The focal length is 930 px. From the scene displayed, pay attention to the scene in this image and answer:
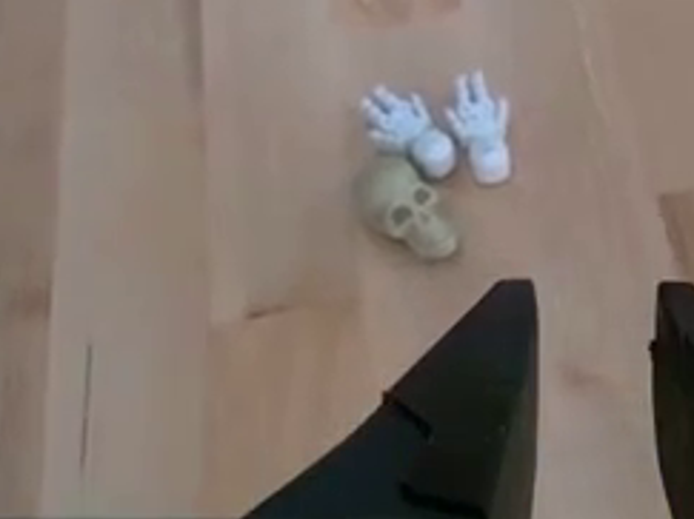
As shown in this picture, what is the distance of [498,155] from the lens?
0.264 m

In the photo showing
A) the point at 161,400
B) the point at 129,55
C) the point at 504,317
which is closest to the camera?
the point at 504,317

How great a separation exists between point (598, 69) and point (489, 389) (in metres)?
0.223

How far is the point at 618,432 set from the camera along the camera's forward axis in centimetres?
23.4

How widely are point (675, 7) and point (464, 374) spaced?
24.0 centimetres

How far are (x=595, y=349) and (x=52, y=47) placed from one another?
8.19 inches

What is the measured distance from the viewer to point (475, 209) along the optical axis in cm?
26.9

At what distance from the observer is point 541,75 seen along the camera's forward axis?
0.924 ft

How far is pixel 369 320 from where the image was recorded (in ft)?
0.861

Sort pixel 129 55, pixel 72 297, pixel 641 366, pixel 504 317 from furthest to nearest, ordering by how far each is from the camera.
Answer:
1. pixel 129 55
2. pixel 72 297
3. pixel 641 366
4. pixel 504 317

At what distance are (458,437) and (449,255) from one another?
19.6 centimetres

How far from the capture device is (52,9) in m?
0.337

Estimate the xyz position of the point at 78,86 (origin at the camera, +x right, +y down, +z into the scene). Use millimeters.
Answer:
(-85, -57, 320)

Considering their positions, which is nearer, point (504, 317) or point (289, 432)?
point (504, 317)

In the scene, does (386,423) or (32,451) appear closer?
(386,423)

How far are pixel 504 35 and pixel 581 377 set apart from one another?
0.115 m

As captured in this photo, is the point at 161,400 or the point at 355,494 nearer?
the point at 355,494

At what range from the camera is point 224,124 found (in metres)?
0.301

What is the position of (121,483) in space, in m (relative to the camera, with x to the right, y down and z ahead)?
(-0.056, 0.057, 0.261)

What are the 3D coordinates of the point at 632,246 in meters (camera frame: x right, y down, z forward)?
(0.080, -0.003, 0.252)

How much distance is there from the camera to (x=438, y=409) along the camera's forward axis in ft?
0.243

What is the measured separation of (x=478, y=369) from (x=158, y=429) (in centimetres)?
19.6

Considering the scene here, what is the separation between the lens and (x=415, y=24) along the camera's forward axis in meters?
0.301
